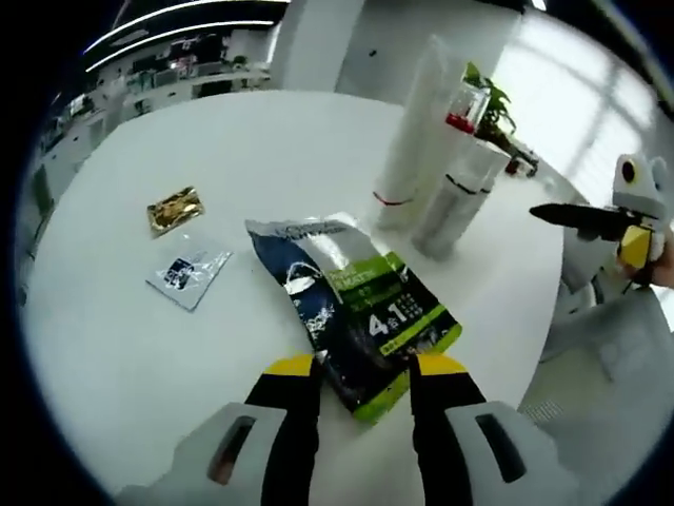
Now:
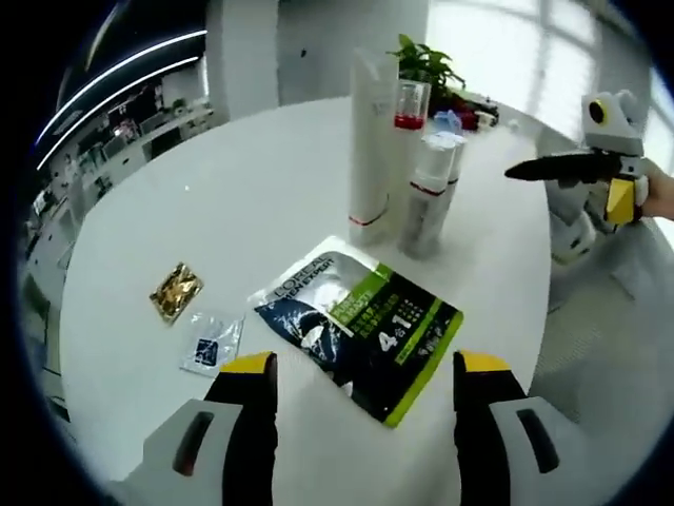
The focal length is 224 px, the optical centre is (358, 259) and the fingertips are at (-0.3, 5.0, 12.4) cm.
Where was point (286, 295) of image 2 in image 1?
[287, 237]
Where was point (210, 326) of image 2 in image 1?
[194, 250]
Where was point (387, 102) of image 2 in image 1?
[445, 96]
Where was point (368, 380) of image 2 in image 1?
[345, 358]
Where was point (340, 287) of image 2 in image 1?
[344, 255]
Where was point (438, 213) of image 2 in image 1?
[463, 216]
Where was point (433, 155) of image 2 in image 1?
[476, 154]
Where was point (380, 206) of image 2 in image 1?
[407, 194]
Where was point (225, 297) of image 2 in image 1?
[221, 227]
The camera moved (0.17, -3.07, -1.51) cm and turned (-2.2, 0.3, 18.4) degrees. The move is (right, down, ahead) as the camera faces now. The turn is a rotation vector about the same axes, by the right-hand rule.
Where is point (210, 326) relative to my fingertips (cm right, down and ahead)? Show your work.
Same point in image 1: (194, 250)
Lens distortion: too large to triangulate
Depth ≈ 16.5 cm
Right of the camera ≈ -13.6 cm
Down from the camera ≈ 6.1 cm
Offset = (right, down, depth) − fingertips = (-13.6, 6.1, 16.5) − (-0.3, 5.0, 12.4) = (-13.3, 1.1, 4.1) cm
Would closing now pinch that exact spot? no
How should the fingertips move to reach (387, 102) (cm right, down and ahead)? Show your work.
Same point in image 1: (445, 96)
Lens distortion: too large to triangulate
Depth ≈ 13.9 cm
Right of the camera ≈ 2.2 cm
Down from the camera ≈ -12.0 cm
Offset = (right, down, depth) − fingertips = (2.2, -12.0, 13.9) − (-0.3, 5.0, 12.4) = (2.5, -17.0, 1.5) cm
Would closing now pinch that exact spot? no
